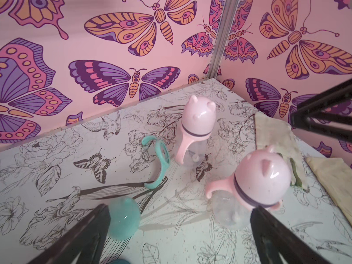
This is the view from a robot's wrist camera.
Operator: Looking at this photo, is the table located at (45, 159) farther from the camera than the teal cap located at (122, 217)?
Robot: yes
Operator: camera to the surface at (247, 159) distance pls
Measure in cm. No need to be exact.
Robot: 22 centimeters
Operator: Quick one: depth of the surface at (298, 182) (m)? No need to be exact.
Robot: 0.38 meters
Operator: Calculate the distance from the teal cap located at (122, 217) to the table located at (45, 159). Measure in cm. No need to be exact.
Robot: 26 centimeters
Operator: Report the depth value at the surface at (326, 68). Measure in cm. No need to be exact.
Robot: 41 centimeters
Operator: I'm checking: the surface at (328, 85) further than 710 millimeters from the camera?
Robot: no
